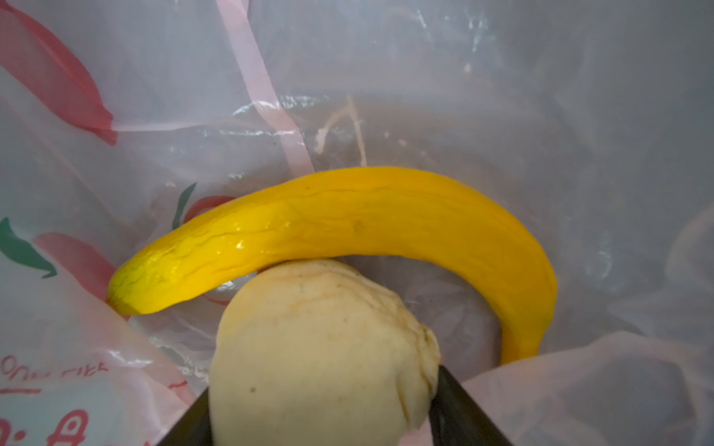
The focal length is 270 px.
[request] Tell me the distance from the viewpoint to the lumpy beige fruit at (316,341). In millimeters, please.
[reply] The camera is 72 millimeters from the lumpy beige fruit at (316,341).
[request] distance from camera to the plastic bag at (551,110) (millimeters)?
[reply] Somewhere near 105 millimeters.
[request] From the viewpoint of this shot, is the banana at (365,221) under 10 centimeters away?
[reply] yep
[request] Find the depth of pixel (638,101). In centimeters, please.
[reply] Depth: 10.5 centimeters.
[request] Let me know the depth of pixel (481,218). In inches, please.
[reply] Looks like 3.4 inches.
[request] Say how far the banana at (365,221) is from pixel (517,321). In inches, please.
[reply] ~2.8 inches
